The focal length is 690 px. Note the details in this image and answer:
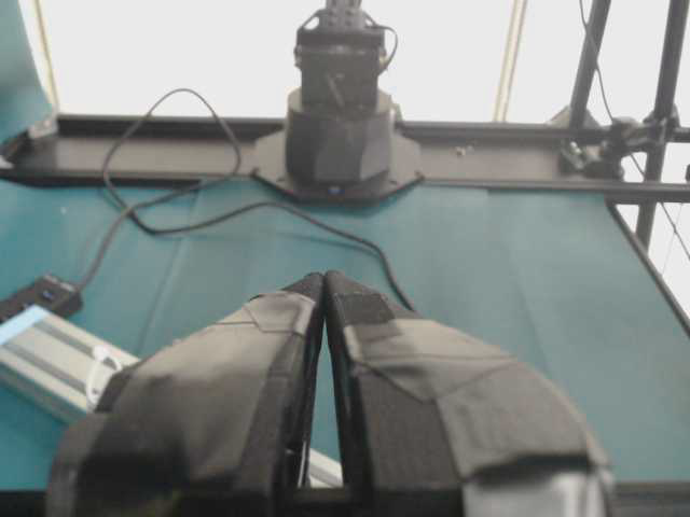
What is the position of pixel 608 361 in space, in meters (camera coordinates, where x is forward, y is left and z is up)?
(0.554, -0.223, -0.087)

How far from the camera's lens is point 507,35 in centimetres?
133.9

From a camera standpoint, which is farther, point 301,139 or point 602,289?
point 301,139

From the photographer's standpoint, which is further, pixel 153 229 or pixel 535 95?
pixel 535 95

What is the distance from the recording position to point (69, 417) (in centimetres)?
48.2

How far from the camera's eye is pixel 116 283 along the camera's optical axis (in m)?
0.631

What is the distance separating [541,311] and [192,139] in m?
0.503

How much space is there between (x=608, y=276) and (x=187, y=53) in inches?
38.16

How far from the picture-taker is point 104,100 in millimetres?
1395

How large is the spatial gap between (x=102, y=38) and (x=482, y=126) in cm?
79.9

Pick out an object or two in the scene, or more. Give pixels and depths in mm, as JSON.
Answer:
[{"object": "rail", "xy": [54, 362], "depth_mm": 503}, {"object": "hub", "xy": [38, 296], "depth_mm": 583}]

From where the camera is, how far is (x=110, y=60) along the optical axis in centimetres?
135.0

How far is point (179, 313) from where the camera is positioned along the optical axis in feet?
1.950

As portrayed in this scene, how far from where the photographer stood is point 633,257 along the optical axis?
680 mm

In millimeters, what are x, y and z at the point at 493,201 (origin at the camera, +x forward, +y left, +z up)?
(769, -180, 58)

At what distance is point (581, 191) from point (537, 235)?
0.398 ft

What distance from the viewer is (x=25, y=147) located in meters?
0.863

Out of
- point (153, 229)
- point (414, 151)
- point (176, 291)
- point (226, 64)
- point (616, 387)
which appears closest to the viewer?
point (616, 387)
